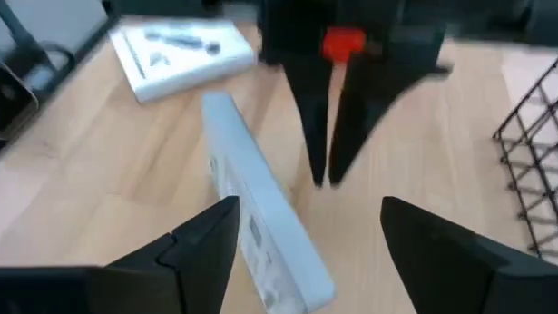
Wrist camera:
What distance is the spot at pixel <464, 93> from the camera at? 30.1 centimeters.
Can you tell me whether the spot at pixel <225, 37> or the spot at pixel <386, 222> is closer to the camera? The spot at pixel <386, 222>.
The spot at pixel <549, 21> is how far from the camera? 10.5 centimeters.
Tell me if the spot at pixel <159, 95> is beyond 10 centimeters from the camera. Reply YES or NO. YES.
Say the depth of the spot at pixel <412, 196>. 23.0 centimeters.
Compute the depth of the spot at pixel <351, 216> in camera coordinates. 21.7 centimeters.
